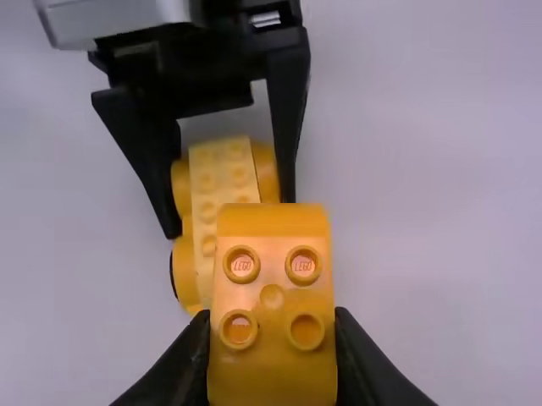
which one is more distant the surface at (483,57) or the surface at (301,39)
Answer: surface at (483,57)
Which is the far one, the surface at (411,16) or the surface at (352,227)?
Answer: surface at (411,16)
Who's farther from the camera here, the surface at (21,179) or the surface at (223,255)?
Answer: surface at (21,179)
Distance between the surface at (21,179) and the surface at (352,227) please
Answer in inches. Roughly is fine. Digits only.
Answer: 8
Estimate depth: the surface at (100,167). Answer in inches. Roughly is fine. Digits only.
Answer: 8
